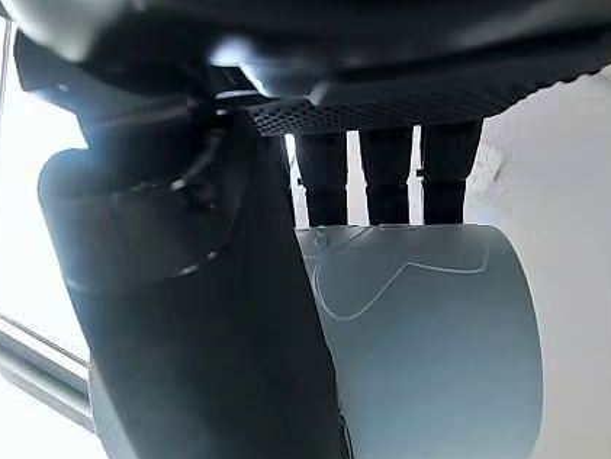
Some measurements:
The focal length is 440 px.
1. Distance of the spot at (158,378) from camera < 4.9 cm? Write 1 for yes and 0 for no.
0
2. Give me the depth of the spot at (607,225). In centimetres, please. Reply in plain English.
The spot at (607,225) sits 59.3 cm from the camera.
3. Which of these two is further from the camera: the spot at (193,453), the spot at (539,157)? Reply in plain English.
Given the spot at (193,453) and the spot at (539,157), the farther one from the lens is the spot at (539,157).
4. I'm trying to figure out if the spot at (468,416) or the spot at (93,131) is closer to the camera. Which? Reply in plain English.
Checking the spot at (468,416) against the spot at (93,131), the one with less depth is the spot at (93,131).
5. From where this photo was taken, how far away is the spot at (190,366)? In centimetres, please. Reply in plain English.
From the viewpoint of this photo, the spot at (190,366) is 7.0 cm away.
